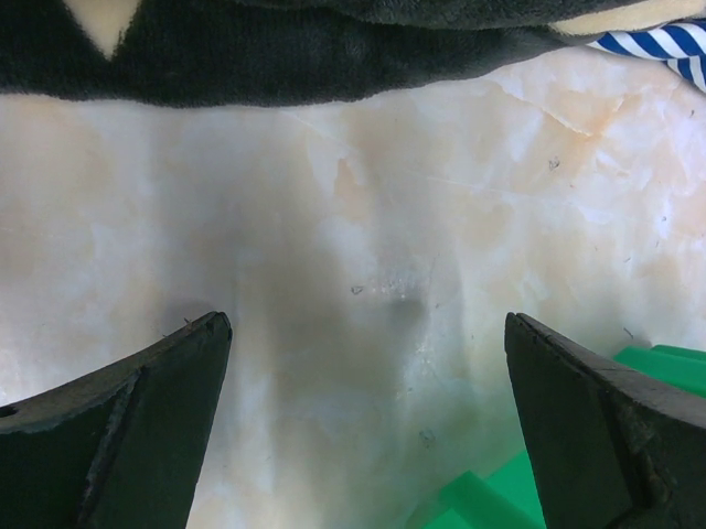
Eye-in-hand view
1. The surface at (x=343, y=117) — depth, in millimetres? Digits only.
169
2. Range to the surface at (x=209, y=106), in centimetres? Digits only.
15.3
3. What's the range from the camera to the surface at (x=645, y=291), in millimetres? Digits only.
210
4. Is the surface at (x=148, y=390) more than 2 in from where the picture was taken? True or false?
True
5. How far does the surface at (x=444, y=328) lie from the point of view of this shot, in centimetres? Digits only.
18.0
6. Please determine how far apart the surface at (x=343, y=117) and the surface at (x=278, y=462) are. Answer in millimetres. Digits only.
121
